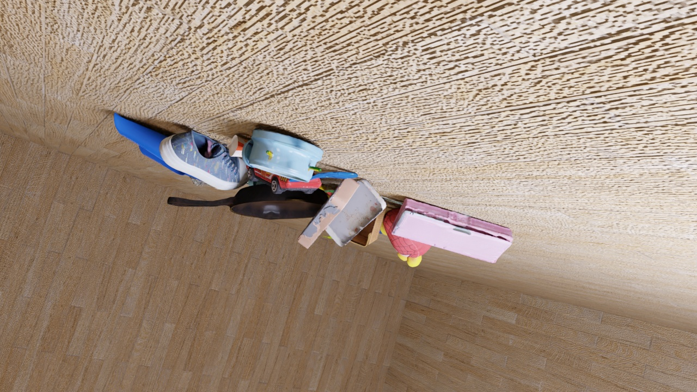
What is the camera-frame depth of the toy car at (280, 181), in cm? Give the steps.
Opposite edges: (248, 175), (320, 187)
Actual span across the view ~ 14.3 cm
Span in pixels = sqrt((320 - 248)**2 + (187 - 175)**2) = 73 px
Focal length ~ 500 px
Distance = focal length * actual span / span in pixels = 500 * 14.3 / 73 = 97.9 cm
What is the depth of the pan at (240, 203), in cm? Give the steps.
Opposite edges: (168, 197), (318, 212)
Actual span across the view ~ 32.9 cm
Span in pixels = sqrt((318 - 168)**2 + (212 - 197)**2) = 151 px
Distance = focal length * actual span / span in pixels = 500 * 32.9 / 151 = 108.9 cm
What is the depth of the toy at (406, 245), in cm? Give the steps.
Opposite edges: (384, 216), (421, 261)
Actual span across the view ~ 13.8 cm
Span in pixels = sqrt((421 - 384)**2 + (261 - 216)**2) = 58 px
Distance = focal length * actual span / span in pixels = 500 * 13.8 / 58 = 119.0 cm
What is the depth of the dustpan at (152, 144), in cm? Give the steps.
Opposite edges: (113, 114), (194, 178)
Actual span across the view ~ 23.7 cm
Span in pixels = sqrt((194 - 113)**2 + (178 - 114)**2) = 103 px
Distance = focal length * actual span / span in pixels = 500 * 23.7 / 103 = 115.0 cm
